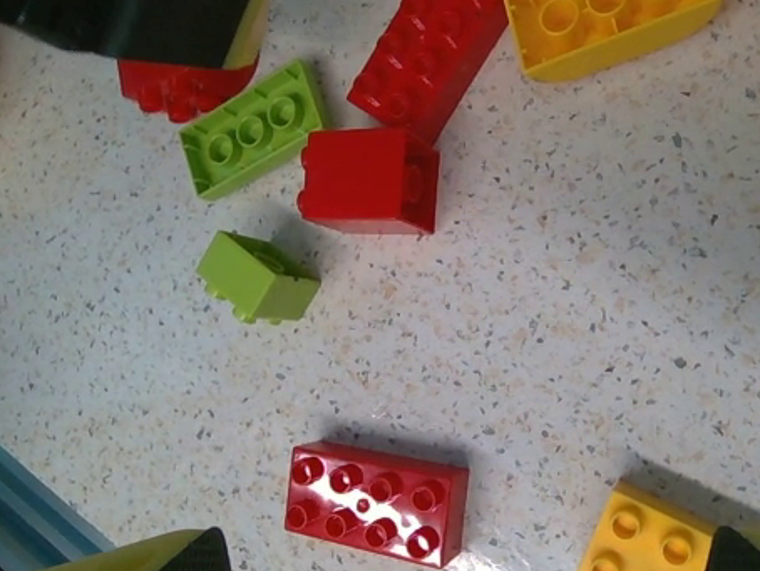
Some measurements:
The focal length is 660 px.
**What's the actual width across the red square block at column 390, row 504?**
33 millimetres

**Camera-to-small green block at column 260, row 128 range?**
266 millimetres

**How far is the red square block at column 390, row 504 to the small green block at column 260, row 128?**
158 millimetres

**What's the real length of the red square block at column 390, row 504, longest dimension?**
65 millimetres

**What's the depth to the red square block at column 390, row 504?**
228 millimetres

